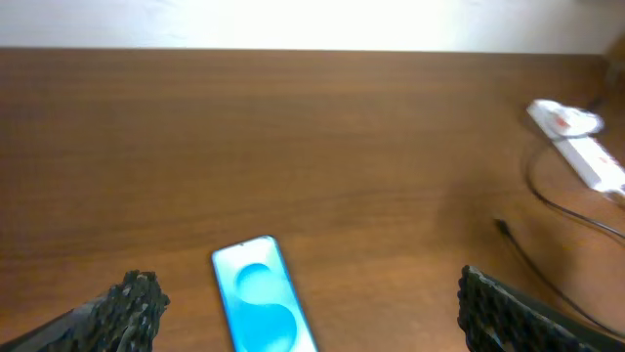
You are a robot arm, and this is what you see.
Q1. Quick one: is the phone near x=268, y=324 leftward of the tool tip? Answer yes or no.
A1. Yes

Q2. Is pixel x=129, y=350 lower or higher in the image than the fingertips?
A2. In the image, pixel x=129, y=350 appears lower than the fingertips.

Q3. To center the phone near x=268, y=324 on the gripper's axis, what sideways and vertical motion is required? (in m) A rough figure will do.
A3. It's 0.05 m to the left and 0.20 m down in the gripper's frame.

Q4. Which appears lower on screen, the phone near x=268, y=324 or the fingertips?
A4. In the 2D image, the phone near x=268, y=324 appears lower than the fingertips.

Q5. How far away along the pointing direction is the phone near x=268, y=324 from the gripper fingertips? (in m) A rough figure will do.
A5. About 0.15 m along the axis.

